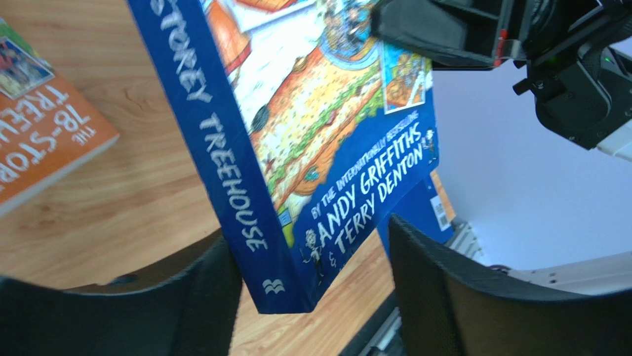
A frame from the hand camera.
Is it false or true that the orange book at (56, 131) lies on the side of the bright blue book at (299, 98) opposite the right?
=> true
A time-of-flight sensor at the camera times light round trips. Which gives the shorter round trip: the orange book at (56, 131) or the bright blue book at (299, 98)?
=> the bright blue book
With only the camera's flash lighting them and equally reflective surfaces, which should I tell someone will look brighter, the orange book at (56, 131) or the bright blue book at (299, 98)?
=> the bright blue book
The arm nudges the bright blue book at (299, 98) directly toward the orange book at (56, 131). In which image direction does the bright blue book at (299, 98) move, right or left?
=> left
